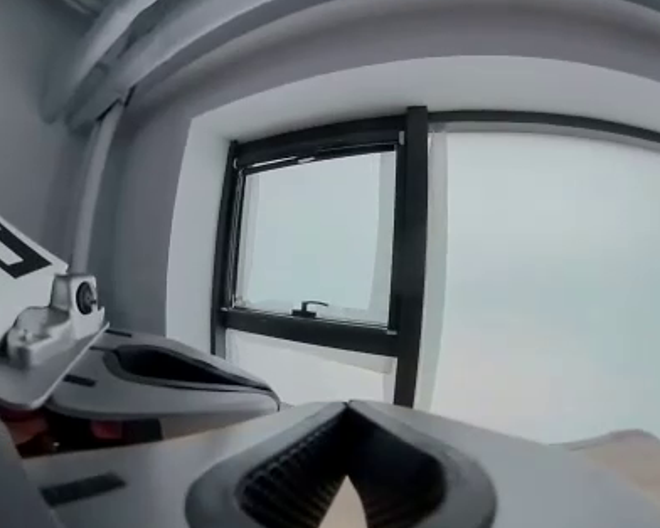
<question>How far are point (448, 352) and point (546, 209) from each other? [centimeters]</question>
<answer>66.4 cm</answer>
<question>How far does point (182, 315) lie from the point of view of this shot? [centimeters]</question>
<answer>103.6 cm</answer>
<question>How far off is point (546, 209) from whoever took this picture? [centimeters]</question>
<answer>75.3 cm</answer>
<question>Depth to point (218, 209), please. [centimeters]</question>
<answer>121.1 cm</answer>
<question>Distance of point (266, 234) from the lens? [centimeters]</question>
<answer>123.4 cm</answer>
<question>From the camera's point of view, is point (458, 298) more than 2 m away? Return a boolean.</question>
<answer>false</answer>
